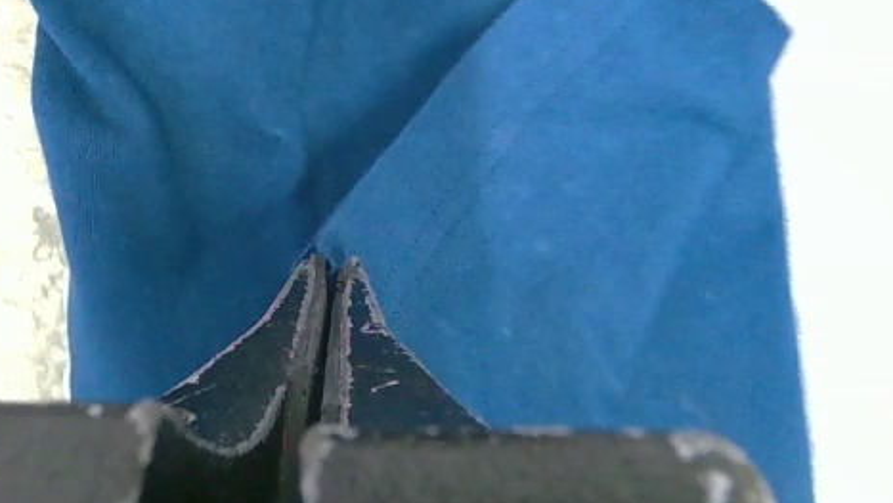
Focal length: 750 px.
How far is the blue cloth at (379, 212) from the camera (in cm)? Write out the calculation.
Actual span ≈ 19.0 cm
Endpoints: (63, 235), (779, 184)
Apparent span = √((779 - 63)² + (235 - 184)²) = 718 px
Depth = focal length × actual span / apparent span = 750 × 19.0 / 718 = 19.8 cm
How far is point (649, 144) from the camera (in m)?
0.199
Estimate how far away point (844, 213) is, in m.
0.224
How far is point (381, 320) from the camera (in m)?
0.112
